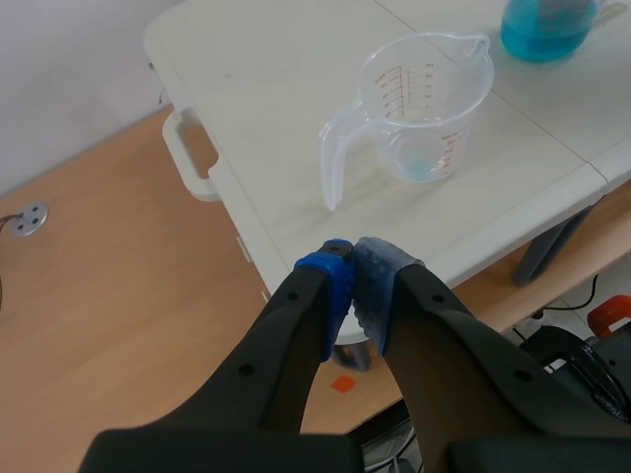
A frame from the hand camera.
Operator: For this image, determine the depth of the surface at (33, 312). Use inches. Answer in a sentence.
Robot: The estimated depth of the surface at (33, 312) from the camera is 23.8 in.
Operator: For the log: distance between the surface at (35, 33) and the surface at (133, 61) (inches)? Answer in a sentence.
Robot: The Euclidean distance from the surface at (35, 33) to the surface at (133, 61) measures 5.7 in.
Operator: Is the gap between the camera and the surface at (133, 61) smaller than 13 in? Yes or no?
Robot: no
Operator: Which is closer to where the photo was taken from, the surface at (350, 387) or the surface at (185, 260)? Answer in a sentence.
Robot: Between the surface at (350, 387) and the surface at (185, 260), the one more in the foreground is the surface at (350, 387).
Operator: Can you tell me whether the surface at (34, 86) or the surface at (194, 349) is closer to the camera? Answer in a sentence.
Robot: Between the surface at (34, 86) and the surface at (194, 349), the one closer to the camera is the surface at (194, 349).
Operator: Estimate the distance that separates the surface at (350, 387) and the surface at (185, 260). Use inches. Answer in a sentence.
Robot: The surface at (185, 260) lies at a distance from the surface at (350, 387) of about 12.3 in.
